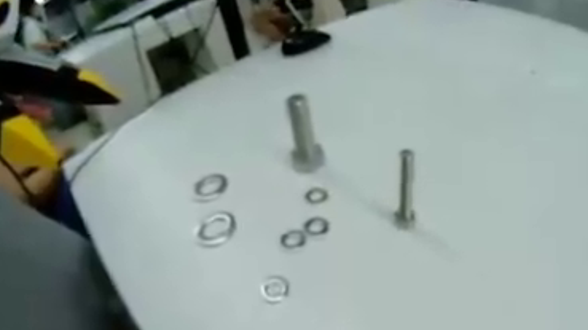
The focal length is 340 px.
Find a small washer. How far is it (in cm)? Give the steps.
Position in the image: (217, 228)
Edges: (202, 243), (231, 214)
Apparent size = sqrt((231 - 202)**2 + (243 - 214)**2) = 41 px
True size ~ 3.5 cm
Depth = focal length * true size / apparent size = 340 * 3.5 / 41 = 29.0 cm
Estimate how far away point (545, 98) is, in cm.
31.9
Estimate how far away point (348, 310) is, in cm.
19.7
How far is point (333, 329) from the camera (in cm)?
19.0
